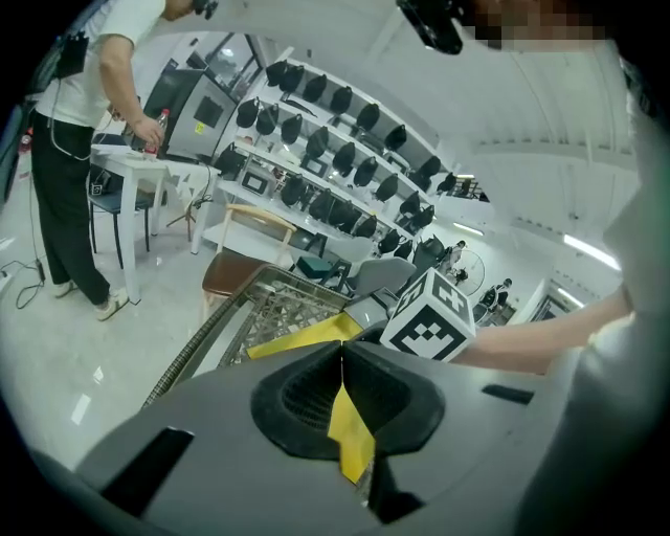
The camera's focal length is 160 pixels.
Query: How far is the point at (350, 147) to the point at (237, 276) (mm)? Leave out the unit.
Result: 1152
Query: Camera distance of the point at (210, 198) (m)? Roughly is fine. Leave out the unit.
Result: 0.94
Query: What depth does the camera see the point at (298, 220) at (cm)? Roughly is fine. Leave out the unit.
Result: 127
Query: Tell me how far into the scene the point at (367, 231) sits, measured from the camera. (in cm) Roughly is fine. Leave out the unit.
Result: 137
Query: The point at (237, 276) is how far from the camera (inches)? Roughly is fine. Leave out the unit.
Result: 26
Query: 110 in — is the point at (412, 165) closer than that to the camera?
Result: yes
